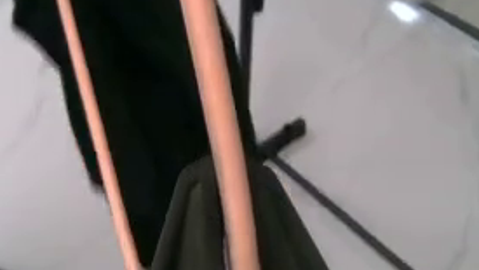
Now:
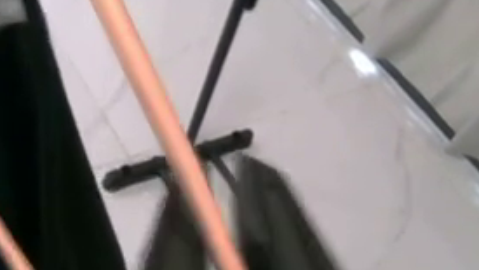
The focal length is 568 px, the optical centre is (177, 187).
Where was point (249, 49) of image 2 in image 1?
[283, 35]
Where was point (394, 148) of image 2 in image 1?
[459, 92]
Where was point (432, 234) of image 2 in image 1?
out of view
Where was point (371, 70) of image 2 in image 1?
[415, 16]
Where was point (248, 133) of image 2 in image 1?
[299, 122]
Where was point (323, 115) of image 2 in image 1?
[374, 80]
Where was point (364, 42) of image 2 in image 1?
out of view
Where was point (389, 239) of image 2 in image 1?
[475, 190]
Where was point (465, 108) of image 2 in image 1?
out of view
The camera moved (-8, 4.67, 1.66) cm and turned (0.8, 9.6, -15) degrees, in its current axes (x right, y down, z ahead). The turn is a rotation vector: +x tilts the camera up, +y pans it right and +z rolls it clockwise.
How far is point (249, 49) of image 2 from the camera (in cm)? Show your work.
Match in image 1: (283, 35)
Lens distortion: small
Without the rotation = (283, 35) rotated by (-0.8, -9.6, 15) degrees = (221, 66)
Parallax in x = 221 - 249 = -28 px
Pixels from centre = 221 - 177 = 44 px
Depth = (focal length · move right - pixels from centre · move ahead) / parallax = (568 · (-8) - 44 · 1.66) / (-28) = (-4544 - 73.04) / (-28) = -4617.04 / (-28) = 164.9 cm
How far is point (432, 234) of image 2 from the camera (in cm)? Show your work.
Match in image 1: out of view, so can't triangulate
Estimated depth ≈ 141.5 cm
